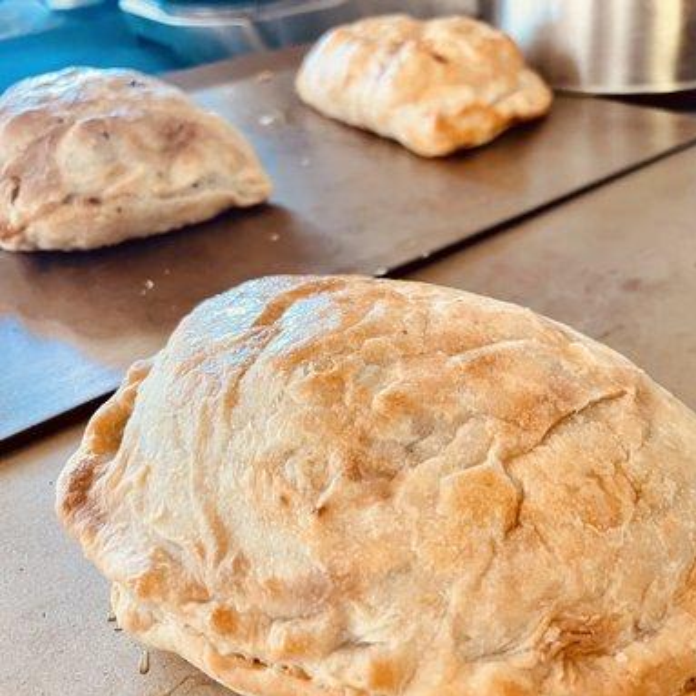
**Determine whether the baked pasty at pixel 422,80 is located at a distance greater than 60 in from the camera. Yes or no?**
no

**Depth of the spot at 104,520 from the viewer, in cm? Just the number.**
60.9

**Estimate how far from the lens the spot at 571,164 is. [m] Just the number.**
0.902

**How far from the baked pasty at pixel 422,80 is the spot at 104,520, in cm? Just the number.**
41.9

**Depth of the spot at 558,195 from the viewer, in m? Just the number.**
0.866

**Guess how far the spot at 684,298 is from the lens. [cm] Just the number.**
77.5

